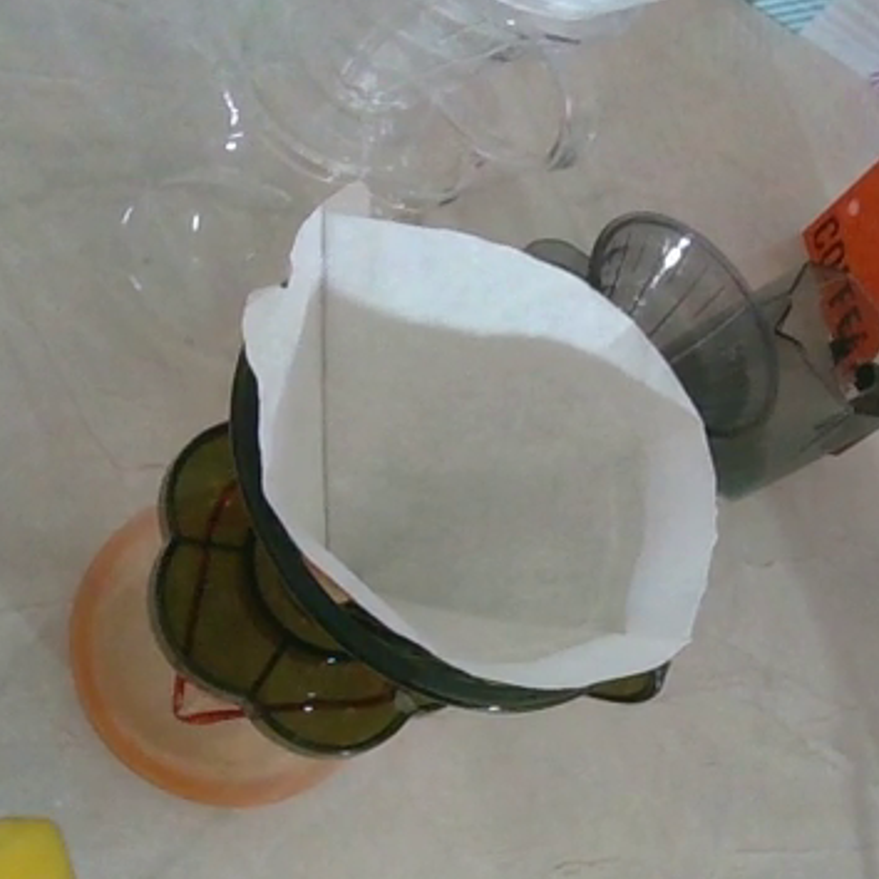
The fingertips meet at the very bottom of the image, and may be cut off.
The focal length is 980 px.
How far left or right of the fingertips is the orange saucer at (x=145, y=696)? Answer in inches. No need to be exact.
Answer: Maybe 5 inches left.
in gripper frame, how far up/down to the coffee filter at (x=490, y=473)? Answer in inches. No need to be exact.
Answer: Shift 1 inch down.
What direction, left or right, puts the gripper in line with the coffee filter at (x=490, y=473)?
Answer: Left!
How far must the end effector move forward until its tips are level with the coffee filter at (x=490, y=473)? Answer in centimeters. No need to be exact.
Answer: 15 centimeters along the approach axis.
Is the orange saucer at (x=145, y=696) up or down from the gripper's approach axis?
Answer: Move the gripper down.
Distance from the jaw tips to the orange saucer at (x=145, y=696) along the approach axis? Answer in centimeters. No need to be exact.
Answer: About 17 centimeters, forward only.
